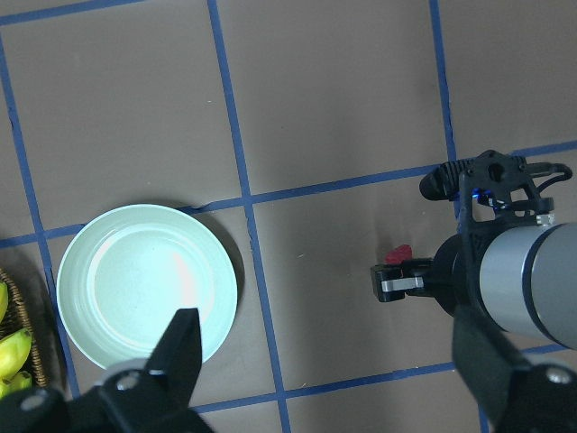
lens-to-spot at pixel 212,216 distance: 46.5 cm
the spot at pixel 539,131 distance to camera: 46.7 cm
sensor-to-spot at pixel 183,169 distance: 46.0 cm
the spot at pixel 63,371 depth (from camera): 47.6 cm
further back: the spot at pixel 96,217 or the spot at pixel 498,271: The spot at pixel 96,217
